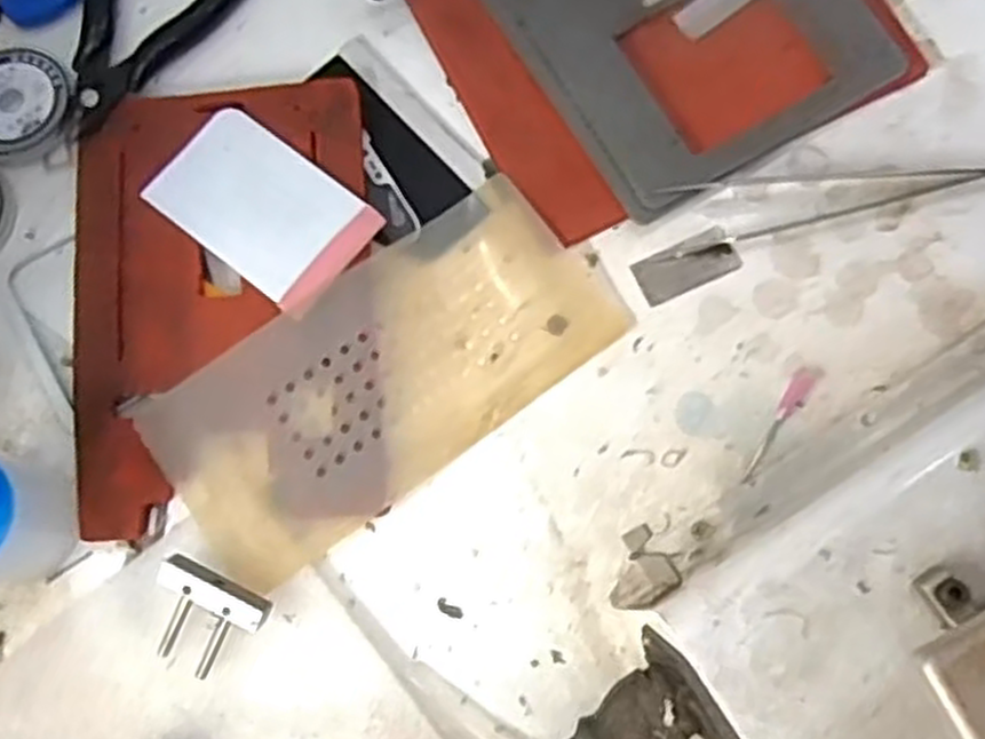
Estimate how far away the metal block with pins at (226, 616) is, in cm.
30.7
